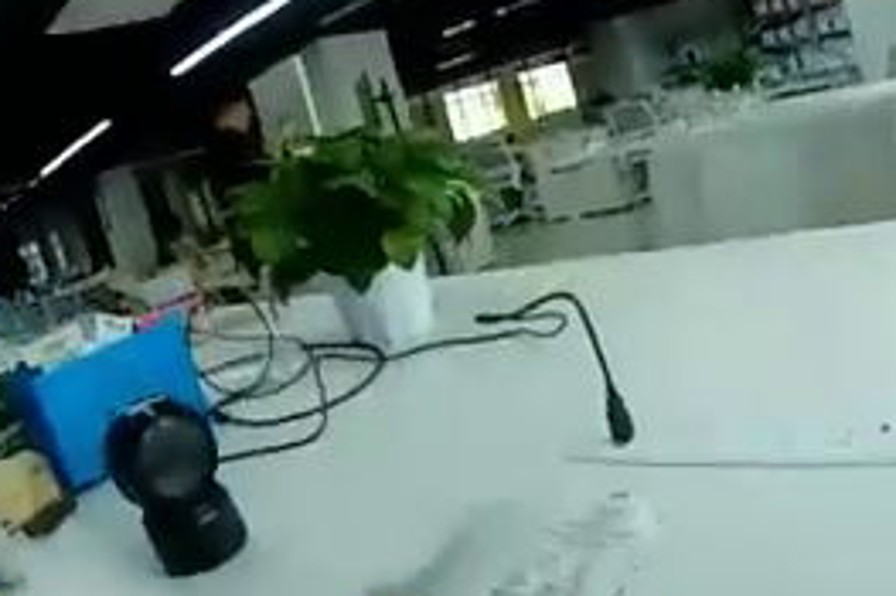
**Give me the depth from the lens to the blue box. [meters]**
0.727 m

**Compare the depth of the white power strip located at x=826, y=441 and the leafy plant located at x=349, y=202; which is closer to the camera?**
The white power strip

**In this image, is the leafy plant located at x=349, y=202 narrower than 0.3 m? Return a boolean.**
True

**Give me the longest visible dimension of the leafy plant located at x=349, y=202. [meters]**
0.331 m

